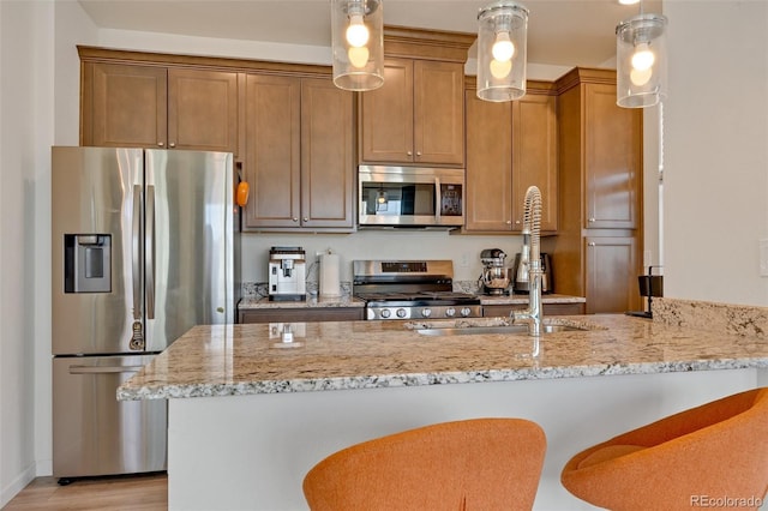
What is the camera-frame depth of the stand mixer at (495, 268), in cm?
372.1
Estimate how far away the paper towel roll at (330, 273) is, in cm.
350.8
